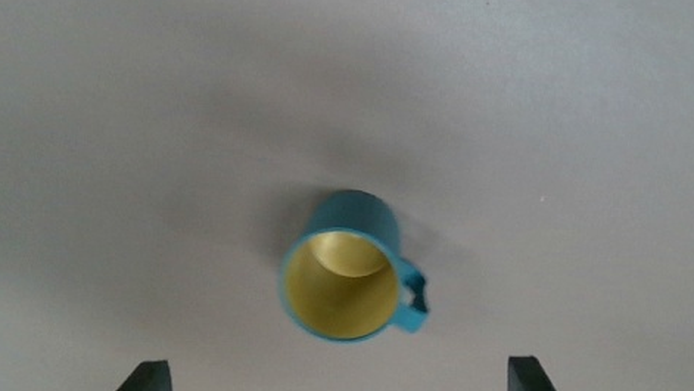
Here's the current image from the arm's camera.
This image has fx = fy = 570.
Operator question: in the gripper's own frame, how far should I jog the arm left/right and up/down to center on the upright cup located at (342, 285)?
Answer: left 0.6 in / down 2.9 in
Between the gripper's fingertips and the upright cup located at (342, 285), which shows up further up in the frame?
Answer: the upright cup located at (342, 285)
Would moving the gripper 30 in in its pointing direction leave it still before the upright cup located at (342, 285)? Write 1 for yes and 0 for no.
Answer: 0
